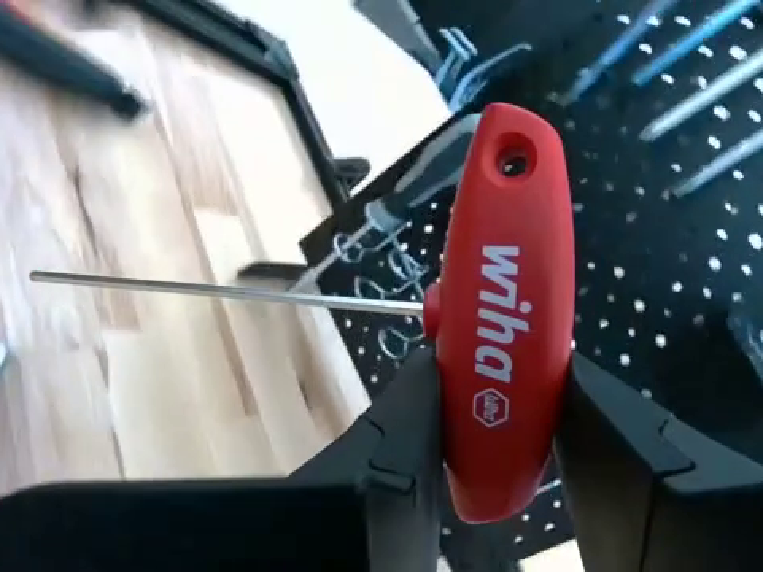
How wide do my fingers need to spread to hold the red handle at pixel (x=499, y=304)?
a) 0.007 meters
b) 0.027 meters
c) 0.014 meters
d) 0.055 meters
b
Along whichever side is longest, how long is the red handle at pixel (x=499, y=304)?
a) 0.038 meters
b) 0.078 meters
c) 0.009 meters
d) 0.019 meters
b
